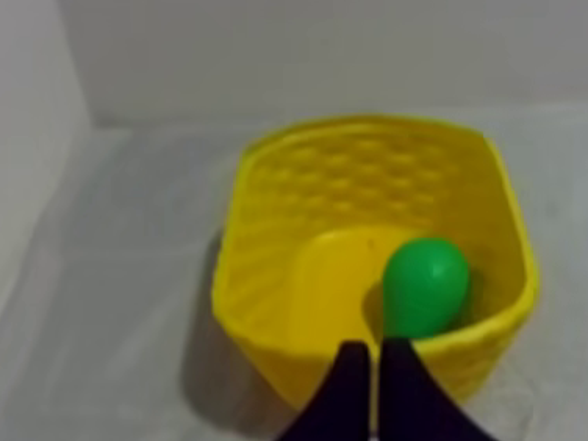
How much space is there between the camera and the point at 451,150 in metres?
0.470

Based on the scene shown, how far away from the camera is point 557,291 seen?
1.496ft

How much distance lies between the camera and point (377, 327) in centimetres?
45.5

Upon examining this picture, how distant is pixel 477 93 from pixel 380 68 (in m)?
0.119

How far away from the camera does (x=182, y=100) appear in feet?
2.336

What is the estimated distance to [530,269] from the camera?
1.076ft

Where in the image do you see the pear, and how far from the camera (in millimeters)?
[424, 285], 411 millimeters

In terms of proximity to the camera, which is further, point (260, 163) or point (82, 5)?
point (82, 5)

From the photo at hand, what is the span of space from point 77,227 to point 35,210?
0.057 m

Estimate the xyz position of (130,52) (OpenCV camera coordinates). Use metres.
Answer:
(-0.195, -0.198, 0.678)

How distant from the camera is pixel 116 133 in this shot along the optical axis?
0.726 metres

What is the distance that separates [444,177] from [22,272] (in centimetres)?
40.9

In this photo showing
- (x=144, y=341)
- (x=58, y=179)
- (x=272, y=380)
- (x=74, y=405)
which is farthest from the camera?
(x=58, y=179)

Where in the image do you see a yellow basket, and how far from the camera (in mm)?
(243, 219), 437 mm

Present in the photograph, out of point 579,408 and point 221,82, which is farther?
point 221,82

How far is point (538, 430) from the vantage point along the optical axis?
36.6 centimetres

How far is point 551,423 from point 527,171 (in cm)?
29.1

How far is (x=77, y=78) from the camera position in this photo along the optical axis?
701 millimetres

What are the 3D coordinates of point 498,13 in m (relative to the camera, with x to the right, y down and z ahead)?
(0.222, -0.232, 0.616)
